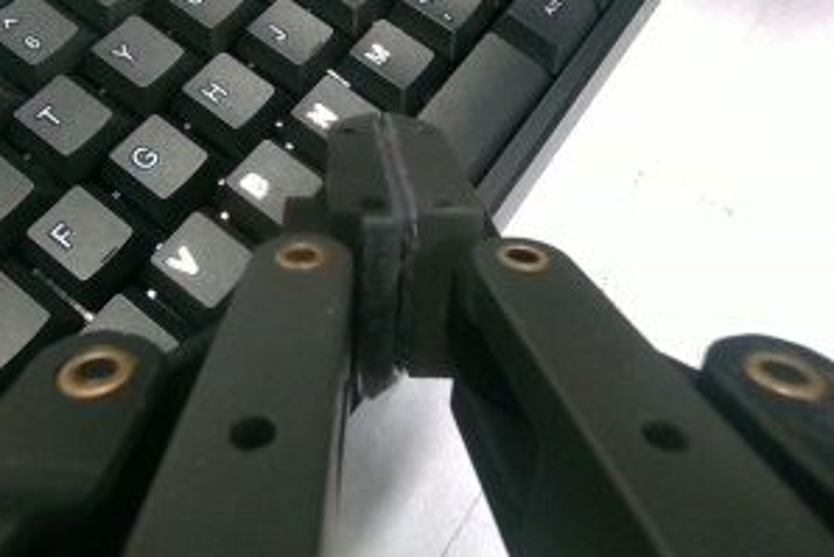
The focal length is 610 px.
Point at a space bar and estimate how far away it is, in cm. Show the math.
Pixel: (485, 99)
Edge pixels: (451, 75), (513, 127)
Span in pixels = √((513 − 451)² + (127 − 75)²) = 81 px
True span ≈ 1.6 cm
Distance = focal length × true span ÷ span in pixels = 610 × 1.6 ÷ 81 = 12.0 cm
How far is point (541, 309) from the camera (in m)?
0.07
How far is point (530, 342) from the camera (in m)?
0.06
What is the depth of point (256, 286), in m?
0.07
